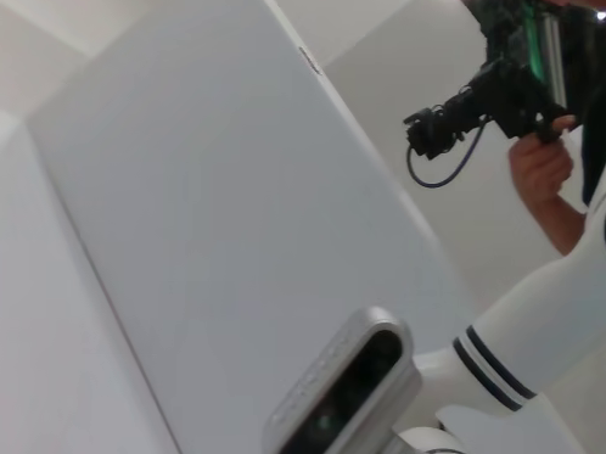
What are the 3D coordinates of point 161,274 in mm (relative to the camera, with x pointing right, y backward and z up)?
(-174, -911, -58)

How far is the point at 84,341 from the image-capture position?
84.3 centimetres

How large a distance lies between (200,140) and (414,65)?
3.082 ft

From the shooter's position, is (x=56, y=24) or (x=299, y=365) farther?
(x=56, y=24)

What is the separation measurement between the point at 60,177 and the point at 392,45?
1003 millimetres

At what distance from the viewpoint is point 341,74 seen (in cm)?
179.6

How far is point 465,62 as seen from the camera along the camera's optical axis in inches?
66.64

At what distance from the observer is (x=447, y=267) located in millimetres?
779

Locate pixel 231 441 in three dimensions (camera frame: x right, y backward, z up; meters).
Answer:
(-0.079, -0.831, -0.239)

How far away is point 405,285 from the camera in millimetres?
790

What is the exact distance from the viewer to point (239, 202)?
0.89 meters

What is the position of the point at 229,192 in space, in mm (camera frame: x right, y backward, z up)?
(-89, -896, 41)

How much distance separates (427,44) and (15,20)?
914 mm

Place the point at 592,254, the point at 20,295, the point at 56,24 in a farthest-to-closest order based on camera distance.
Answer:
the point at 56,24 > the point at 20,295 > the point at 592,254

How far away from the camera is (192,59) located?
37.48 inches

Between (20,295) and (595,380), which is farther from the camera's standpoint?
(595,380)

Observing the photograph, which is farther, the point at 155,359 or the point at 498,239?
the point at 498,239

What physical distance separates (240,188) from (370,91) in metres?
0.94

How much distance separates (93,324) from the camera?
879 mm

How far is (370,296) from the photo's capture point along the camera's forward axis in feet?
2.63

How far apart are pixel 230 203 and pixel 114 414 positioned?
272 millimetres

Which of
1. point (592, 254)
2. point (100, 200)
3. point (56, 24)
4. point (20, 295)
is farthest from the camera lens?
point (56, 24)

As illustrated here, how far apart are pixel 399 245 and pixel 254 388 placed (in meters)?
0.23
